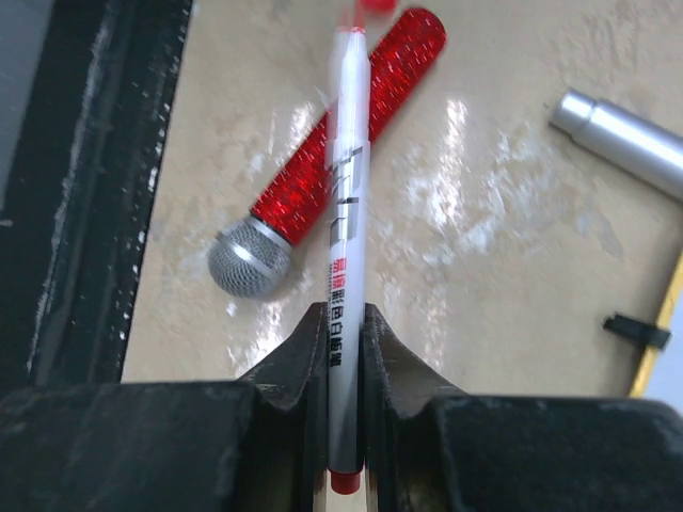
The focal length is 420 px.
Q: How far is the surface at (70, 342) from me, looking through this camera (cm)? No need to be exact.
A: The depth is 29 cm.
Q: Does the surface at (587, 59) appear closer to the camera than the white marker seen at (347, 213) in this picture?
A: No.
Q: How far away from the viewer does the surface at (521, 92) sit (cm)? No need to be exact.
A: I'd estimate 31 cm.
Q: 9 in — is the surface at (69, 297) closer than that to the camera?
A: No.
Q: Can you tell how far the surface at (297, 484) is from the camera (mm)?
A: Its depth is about 62 mm.
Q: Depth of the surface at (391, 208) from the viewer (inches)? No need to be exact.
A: Close to 12 in.
